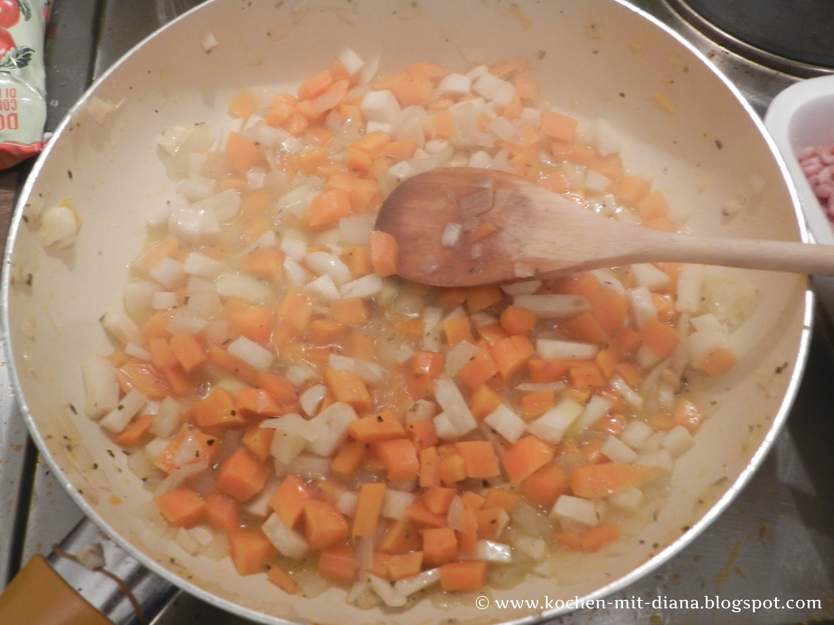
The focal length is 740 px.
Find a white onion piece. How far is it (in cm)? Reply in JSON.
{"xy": [553, 304], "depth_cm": 27.0}
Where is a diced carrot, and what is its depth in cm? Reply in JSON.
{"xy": [608, 478], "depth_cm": 24.5}
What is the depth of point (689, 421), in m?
0.259
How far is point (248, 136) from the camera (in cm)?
30.8
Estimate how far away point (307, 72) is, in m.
0.322
